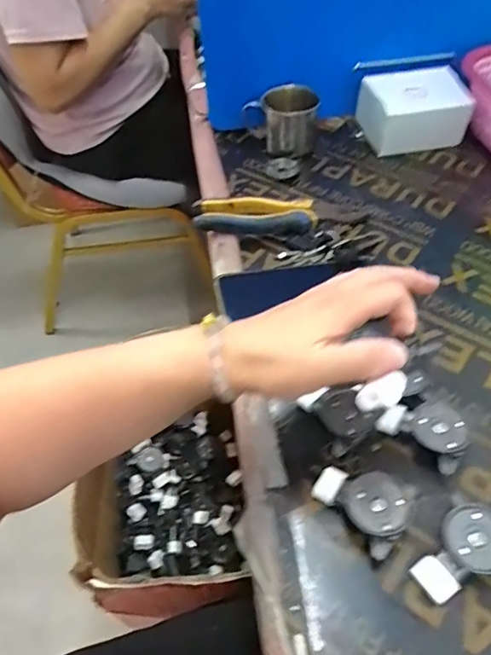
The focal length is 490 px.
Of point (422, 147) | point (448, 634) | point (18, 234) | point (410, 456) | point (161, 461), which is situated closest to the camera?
point (448, 634)

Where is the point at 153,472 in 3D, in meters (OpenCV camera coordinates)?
(-0.147, 0.233, 0.791)

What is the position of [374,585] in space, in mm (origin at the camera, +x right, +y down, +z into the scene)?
(89, 177, 340)

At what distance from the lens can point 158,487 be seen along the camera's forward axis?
79.3 cm

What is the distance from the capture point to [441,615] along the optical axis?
0.325 m

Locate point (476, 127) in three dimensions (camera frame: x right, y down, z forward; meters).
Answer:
(0.303, -0.263, 0.650)

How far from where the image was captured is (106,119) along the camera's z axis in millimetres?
1002

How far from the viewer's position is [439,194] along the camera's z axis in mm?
604

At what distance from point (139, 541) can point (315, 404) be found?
1.609 ft

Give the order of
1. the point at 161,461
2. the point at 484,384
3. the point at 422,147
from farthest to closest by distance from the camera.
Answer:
the point at 161,461 → the point at 422,147 → the point at 484,384

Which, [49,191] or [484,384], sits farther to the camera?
[49,191]

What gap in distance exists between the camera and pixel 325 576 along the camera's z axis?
0.343 m

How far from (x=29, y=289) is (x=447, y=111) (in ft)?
3.872

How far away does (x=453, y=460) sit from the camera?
370 millimetres

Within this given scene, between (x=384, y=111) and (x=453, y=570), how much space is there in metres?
0.515

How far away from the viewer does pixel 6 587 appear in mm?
988

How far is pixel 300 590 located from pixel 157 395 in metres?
0.166

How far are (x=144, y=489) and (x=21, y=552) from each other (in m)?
0.404

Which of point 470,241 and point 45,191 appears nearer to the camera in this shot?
point 470,241

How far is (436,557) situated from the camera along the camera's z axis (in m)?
0.335

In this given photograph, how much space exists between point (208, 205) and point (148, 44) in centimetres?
63.9

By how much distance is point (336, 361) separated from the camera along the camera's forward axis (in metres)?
0.295

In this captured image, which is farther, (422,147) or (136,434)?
(422,147)
